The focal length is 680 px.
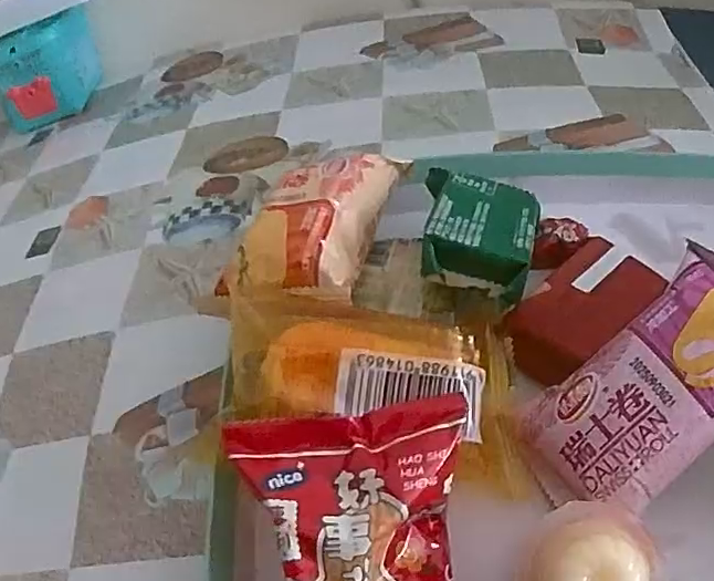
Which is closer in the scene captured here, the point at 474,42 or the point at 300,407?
the point at 300,407

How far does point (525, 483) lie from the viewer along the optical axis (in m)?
0.221

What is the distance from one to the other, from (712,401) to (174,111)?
42.6 centimetres

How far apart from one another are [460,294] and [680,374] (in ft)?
0.321

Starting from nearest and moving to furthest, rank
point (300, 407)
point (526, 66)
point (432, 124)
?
point (300, 407) → point (432, 124) → point (526, 66)

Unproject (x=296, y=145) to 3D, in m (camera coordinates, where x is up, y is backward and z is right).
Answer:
(0.090, -0.415, -0.039)

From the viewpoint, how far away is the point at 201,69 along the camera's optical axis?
53.5 cm

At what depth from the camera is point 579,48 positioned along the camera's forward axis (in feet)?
1.561

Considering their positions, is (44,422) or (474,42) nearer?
(44,422)

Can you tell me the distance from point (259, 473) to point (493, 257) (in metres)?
0.114

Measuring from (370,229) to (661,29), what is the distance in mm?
356

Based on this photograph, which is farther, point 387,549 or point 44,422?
point 44,422

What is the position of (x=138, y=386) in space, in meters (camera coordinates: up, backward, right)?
(-0.037, -0.297, -0.100)

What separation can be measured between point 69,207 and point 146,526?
25.5 cm

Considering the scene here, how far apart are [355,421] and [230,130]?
305 millimetres

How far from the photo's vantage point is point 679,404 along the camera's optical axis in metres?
0.190

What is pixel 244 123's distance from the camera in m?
0.449

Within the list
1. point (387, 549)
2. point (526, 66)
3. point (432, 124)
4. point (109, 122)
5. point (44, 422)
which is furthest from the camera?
point (109, 122)

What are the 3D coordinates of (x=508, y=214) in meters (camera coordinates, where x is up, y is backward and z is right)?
(0.032, -0.270, 0.059)

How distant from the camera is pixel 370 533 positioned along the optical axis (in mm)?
172

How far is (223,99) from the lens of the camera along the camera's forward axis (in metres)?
0.485

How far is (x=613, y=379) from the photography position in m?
0.202

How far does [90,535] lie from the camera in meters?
0.247
